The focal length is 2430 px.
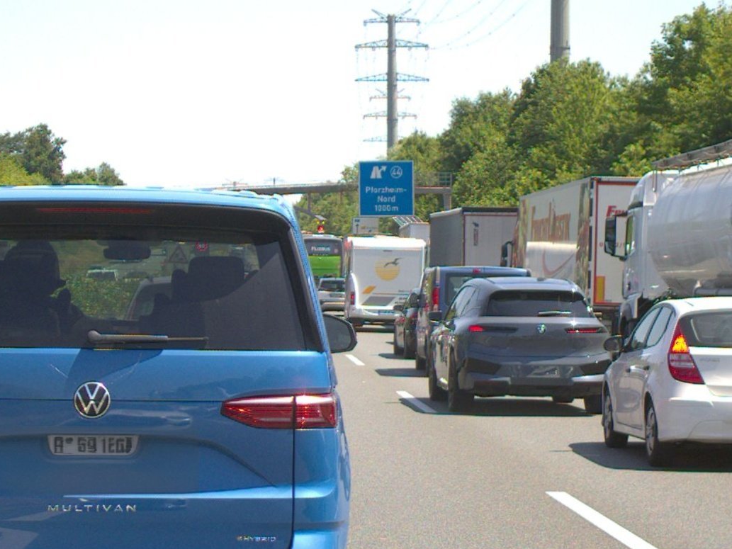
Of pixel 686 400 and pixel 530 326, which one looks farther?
pixel 530 326

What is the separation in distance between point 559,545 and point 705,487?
478 centimetres

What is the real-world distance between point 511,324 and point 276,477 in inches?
830

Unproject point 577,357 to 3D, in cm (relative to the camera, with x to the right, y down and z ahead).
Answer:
(255, 100, 2943)

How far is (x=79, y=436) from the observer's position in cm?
851

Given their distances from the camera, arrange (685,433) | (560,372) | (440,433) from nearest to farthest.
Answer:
(685,433), (440,433), (560,372)

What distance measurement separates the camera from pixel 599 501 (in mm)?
17619

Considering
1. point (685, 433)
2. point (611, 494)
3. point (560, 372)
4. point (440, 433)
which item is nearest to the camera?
point (611, 494)

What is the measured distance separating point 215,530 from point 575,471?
40.2 feet

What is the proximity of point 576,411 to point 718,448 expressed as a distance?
9.18 meters

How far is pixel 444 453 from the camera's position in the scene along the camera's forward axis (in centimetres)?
2219

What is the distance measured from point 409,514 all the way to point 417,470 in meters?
4.06

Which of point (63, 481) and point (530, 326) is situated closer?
point (63, 481)

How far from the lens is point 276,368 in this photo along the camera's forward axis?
28.2 ft

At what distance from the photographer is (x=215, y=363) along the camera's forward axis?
336 inches

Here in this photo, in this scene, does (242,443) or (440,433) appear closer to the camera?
(242,443)

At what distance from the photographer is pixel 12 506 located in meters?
8.48

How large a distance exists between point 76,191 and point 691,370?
12.2 m

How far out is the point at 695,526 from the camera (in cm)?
1591

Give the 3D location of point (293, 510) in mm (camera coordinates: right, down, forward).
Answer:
(-257, 828, 8561)

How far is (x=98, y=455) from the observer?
8.53 meters

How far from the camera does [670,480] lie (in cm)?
1988

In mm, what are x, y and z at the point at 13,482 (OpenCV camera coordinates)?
(-1249, 729, 8532)
